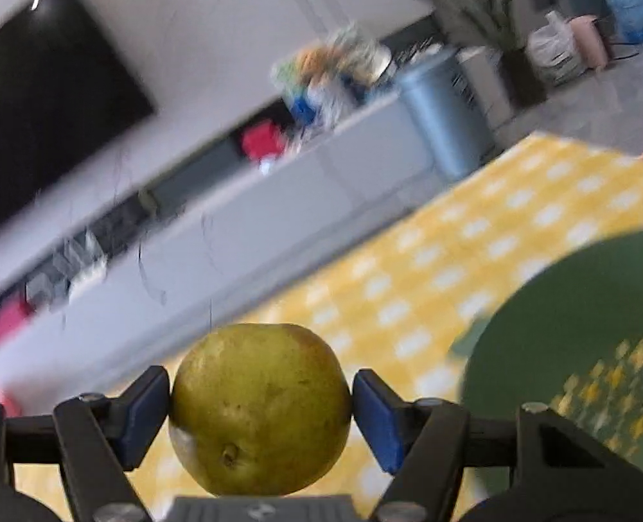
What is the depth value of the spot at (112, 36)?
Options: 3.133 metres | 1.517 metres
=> 1.517 metres
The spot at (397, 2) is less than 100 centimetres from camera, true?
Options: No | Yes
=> No
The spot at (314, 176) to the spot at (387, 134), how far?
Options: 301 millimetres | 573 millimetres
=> 301 millimetres
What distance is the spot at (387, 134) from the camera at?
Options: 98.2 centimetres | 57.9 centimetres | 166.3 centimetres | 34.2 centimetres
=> 166.3 centimetres
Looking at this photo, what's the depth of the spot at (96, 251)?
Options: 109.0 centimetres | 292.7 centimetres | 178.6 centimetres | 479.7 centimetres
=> 178.6 centimetres
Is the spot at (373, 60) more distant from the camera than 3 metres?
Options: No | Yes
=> No
